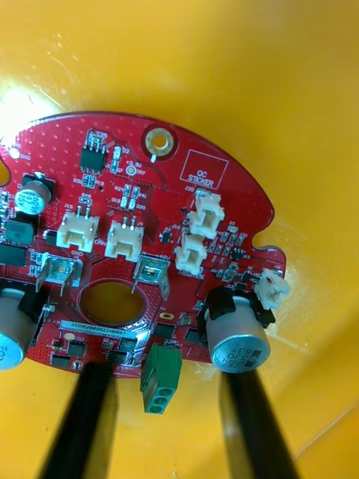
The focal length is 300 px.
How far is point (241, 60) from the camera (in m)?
0.072
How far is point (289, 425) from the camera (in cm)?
13.0
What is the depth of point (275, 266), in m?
0.083
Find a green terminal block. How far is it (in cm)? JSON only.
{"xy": [160, 378], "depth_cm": 8.9}
